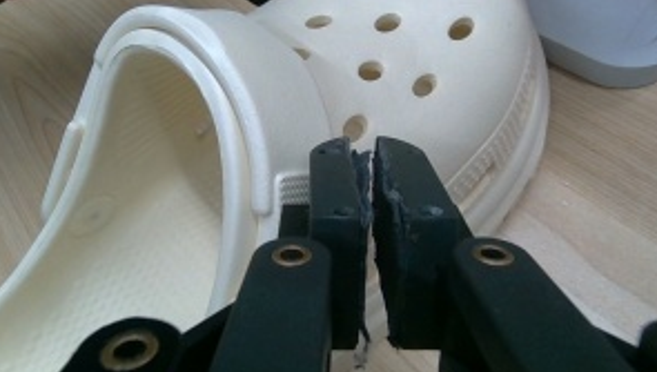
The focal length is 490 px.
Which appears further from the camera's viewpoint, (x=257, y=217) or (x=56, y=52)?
(x=56, y=52)

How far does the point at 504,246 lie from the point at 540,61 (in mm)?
114

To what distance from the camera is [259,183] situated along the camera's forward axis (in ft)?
0.309

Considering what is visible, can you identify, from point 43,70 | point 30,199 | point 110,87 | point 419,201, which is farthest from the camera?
point 43,70

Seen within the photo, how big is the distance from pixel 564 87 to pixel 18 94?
28.5 centimetres

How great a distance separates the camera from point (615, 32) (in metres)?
0.187

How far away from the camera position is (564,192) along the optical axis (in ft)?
0.575

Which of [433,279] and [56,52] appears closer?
[433,279]

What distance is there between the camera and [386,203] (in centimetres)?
8.4

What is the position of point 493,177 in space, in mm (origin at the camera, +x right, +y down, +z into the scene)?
(49, -3, 145)

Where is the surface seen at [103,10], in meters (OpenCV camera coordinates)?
(-0.139, -0.109, 0.291)

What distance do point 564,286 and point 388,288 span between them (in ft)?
0.347

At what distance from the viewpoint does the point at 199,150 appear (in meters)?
0.171

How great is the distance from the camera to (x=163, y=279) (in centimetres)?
17.7

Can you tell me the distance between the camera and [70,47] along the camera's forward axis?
281 millimetres

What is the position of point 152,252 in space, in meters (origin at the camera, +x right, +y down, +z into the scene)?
(-0.063, 0.024, 0.175)

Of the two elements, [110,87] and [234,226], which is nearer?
[234,226]

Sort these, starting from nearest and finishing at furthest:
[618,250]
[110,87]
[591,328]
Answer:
[591,328] → [110,87] → [618,250]

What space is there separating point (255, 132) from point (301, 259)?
3.2cm

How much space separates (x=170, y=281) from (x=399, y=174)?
0.119 meters

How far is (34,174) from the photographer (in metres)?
0.241

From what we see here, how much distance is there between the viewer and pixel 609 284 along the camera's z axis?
0.521 ft

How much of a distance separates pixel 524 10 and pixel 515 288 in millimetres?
114
